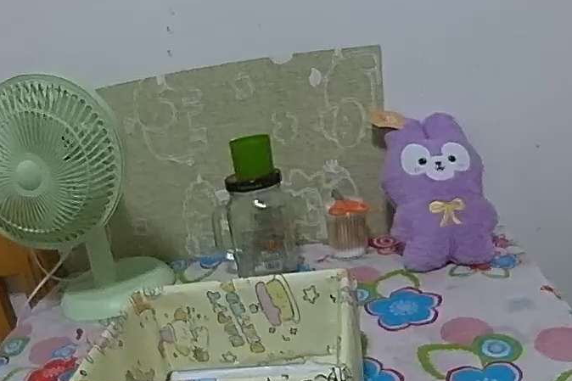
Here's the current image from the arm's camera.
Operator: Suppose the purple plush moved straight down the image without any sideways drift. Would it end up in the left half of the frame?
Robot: no
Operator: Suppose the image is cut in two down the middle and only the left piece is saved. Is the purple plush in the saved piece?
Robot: no
